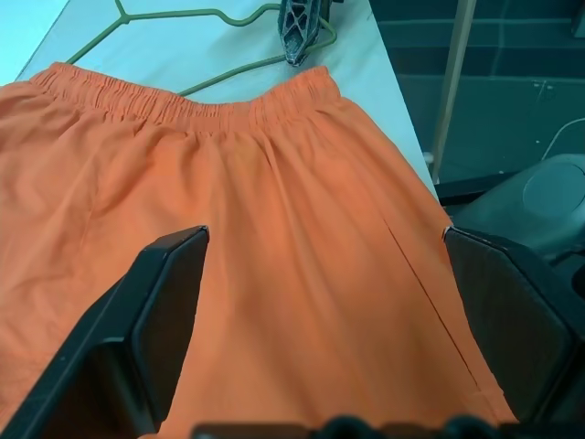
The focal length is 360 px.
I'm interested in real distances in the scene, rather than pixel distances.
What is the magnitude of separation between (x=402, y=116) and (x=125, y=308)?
222 mm

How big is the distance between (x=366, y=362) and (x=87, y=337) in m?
0.12

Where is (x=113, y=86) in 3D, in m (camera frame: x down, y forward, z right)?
(-0.098, 0.265, -0.131)

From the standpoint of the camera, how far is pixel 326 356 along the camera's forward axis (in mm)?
160

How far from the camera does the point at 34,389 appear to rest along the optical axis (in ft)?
0.18

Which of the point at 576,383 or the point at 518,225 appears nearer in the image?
the point at 576,383

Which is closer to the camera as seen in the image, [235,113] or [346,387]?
[346,387]

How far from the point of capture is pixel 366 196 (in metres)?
0.20

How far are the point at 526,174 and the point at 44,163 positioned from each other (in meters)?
0.42

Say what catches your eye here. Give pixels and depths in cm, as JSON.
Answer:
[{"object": "gathered waistband", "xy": [192, 104], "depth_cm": 26.8}]

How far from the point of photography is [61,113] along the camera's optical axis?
260 millimetres

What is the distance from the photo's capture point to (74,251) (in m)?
0.21

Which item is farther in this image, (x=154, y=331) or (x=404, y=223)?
(x=404, y=223)

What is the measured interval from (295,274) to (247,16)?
0.30 meters

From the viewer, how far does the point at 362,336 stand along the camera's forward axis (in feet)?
0.53

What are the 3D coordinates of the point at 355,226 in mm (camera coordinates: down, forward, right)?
(4, 191, 33)

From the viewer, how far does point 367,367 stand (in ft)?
0.51

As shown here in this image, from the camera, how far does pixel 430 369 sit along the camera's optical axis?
0.15 metres
